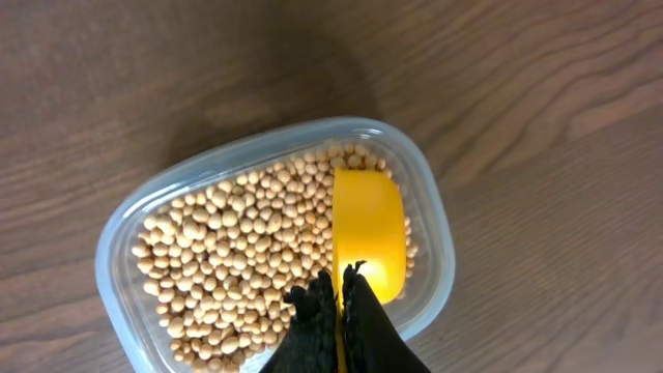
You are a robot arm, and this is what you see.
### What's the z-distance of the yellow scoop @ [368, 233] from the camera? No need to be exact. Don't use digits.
Thirteen centimetres.

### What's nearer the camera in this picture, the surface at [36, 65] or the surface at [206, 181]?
The surface at [206, 181].

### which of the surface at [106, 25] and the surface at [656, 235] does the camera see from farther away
The surface at [656, 235].

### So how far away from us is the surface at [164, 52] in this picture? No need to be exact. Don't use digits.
Twenty-one centimetres.

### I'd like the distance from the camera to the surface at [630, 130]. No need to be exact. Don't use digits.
Twenty-seven centimetres.

